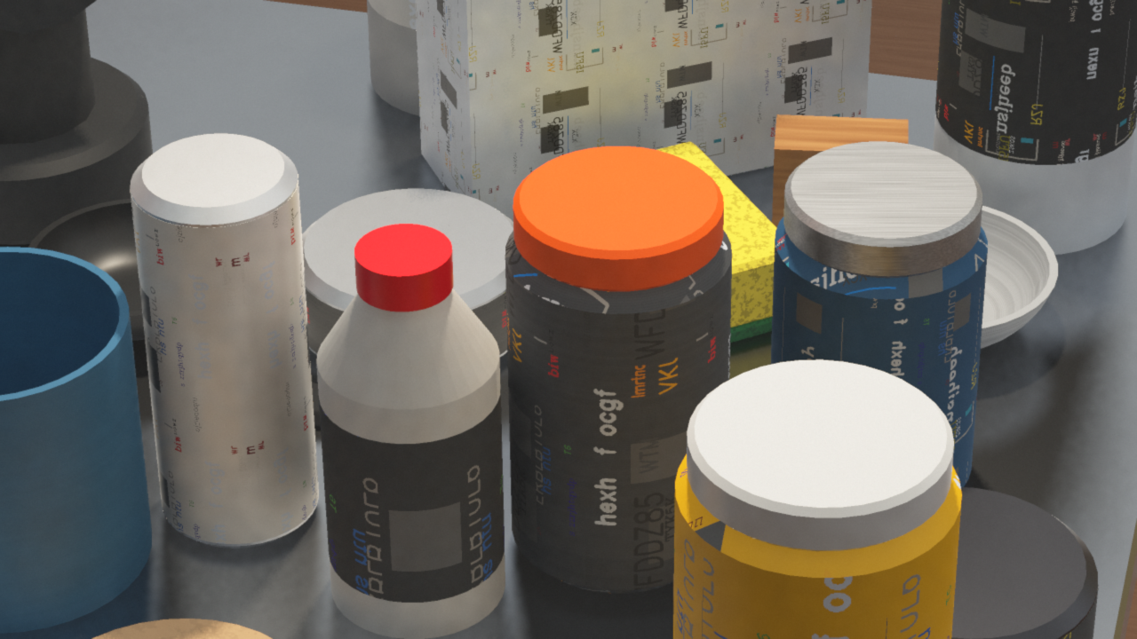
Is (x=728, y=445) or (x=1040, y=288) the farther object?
(x=1040, y=288)

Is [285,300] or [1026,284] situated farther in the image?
[1026,284]

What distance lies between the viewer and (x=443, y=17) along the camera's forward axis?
3.983ft

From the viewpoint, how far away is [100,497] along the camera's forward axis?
1029 millimetres

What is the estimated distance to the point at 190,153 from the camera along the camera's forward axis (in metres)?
1.027

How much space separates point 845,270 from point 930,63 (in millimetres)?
1822

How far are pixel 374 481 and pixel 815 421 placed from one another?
0.165 metres

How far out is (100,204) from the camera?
1211 millimetres

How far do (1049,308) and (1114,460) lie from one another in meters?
0.095

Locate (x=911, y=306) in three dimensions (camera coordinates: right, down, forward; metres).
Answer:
(0.109, -0.004, 1.027)

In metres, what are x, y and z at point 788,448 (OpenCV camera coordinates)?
(0.061, 0.036, 0.891)

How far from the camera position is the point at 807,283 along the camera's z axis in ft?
3.393

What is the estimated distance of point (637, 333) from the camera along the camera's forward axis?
38.91 inches

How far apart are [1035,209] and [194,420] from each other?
347mm

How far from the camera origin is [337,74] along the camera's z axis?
4.395 ft

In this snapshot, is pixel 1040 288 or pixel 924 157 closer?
pixel 924 157

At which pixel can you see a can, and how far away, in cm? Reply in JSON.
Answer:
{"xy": [226, 338], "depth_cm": 102.2}

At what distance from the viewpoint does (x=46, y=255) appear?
1058 mm
